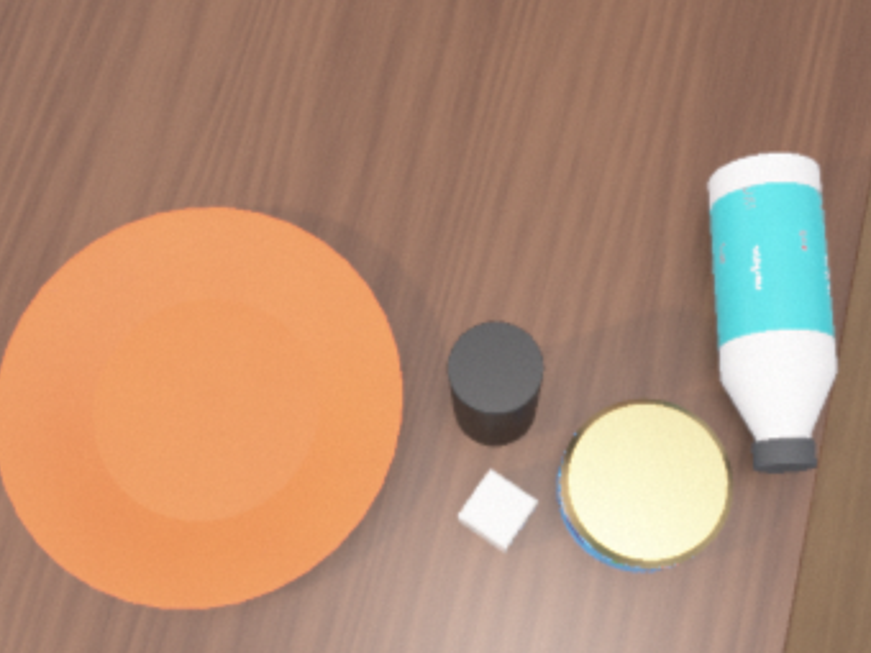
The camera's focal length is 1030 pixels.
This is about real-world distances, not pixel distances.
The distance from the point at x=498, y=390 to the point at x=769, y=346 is 5.4 inches.
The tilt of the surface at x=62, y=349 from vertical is 67°.
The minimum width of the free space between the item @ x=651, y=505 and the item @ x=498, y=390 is 0.9 inches.
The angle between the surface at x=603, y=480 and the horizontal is 0°.
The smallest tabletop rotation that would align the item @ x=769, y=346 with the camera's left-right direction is 90°.
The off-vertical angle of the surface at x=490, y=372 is 90°.
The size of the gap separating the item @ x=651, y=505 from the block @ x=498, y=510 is 0.5 inches.
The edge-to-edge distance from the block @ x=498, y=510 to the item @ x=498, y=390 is 0.7 inches.
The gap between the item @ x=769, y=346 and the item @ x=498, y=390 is 3.7 inches.
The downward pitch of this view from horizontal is 72°.
